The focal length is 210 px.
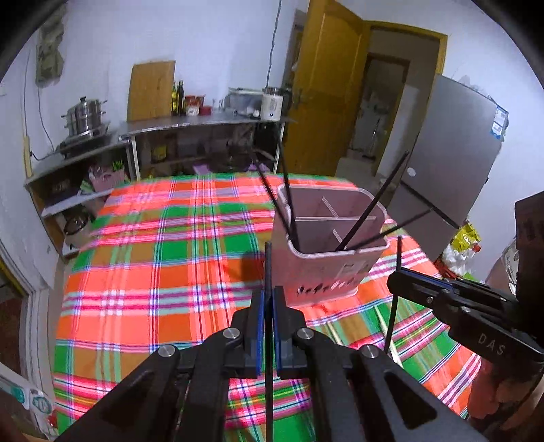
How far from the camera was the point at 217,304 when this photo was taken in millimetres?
270

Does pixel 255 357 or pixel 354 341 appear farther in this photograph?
pixel 354 341

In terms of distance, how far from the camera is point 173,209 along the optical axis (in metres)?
0.40

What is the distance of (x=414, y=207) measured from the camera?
1.05 meters

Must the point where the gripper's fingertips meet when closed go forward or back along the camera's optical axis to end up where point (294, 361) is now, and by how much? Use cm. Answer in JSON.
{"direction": "back", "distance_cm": 6.2}

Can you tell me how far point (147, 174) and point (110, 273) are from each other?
1347mm

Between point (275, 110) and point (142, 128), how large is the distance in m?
0.86

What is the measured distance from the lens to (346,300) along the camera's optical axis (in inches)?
12.19

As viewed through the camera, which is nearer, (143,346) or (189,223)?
(143,346)

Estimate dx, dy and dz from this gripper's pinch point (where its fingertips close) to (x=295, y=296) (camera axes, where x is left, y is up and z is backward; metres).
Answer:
(-0.036, -0.047, -0.149)

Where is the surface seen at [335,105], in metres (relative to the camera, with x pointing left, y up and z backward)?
(-0.599, 1.211, -1.571)

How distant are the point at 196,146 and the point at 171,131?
23.6cm

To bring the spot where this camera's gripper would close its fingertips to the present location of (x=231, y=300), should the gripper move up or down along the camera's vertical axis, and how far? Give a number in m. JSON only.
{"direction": "down", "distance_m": 0.052}

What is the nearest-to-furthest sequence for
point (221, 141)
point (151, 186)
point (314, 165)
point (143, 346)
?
point (143, 346), point (151, 186), point (221, 141), point (314, 165)

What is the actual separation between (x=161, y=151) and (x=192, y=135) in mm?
256

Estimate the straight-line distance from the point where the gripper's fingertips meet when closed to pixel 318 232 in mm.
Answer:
149

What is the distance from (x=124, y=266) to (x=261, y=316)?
29.7 cm

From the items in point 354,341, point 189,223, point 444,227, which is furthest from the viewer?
point 444,227

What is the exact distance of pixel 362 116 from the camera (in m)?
3.02

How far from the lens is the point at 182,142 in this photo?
4.379 ft

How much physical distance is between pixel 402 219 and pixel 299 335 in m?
1.37

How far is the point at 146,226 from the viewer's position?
1.153ft

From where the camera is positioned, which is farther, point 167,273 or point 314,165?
point 314,165

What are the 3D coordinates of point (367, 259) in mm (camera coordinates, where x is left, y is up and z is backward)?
(-129, -28, -255)

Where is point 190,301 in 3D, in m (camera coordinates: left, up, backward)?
(0.109, -0.088, -0.264)

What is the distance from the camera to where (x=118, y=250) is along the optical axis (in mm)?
297

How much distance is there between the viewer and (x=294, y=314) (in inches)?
3.70
